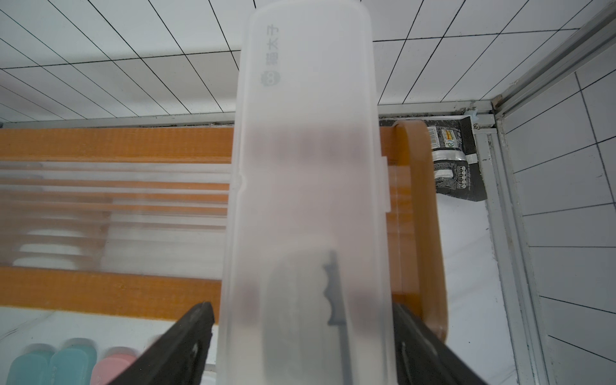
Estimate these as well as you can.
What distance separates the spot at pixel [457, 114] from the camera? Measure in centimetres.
around 44.7cm
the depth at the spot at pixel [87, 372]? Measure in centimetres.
around 35.9cm
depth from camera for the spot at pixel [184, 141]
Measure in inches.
around 5.5in
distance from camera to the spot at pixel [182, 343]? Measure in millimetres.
around 72mm
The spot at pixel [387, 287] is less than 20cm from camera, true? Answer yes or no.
yes
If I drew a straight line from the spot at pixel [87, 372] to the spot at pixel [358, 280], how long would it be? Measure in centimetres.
around 52.6cm
